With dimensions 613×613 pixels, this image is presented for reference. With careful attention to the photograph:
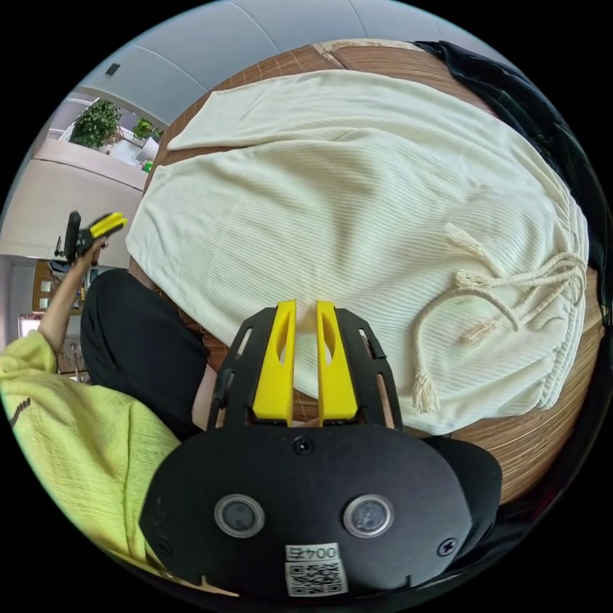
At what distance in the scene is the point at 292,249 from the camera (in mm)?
163

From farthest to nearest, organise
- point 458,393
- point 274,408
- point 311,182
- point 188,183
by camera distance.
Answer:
point 188,183
point 311,182
point 458,393
point 274,408

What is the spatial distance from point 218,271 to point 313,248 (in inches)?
4.73

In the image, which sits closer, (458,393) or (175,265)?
(458,393)

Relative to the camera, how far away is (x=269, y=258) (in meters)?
0.172

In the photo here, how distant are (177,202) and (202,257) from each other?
0.483 ft

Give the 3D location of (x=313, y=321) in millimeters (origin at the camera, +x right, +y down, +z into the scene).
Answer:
(5, 9, 159)

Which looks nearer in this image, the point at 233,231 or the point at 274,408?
the point at 274,408

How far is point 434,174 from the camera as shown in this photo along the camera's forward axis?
0.106 m

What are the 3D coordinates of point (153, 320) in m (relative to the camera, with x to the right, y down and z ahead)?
(-0.226, 0.014, 0.203)

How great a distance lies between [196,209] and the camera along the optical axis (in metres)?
0.211

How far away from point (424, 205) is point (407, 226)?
2.7 centimetres

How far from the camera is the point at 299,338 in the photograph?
6.49 inches

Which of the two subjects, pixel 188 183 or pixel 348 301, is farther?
pixel 188 183

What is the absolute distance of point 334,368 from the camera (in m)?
0.074

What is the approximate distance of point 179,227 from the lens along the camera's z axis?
224 millimetres

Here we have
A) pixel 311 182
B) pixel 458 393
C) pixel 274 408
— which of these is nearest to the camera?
pixel 274 408

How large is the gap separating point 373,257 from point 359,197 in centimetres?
5.3

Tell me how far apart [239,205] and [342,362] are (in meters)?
0.208

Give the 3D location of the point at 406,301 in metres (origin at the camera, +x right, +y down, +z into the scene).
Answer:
(0.075, -0.008, 0.123)

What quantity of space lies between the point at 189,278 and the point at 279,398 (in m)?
0.233

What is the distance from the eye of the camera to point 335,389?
0.066 metres

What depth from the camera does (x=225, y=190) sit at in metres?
0.191
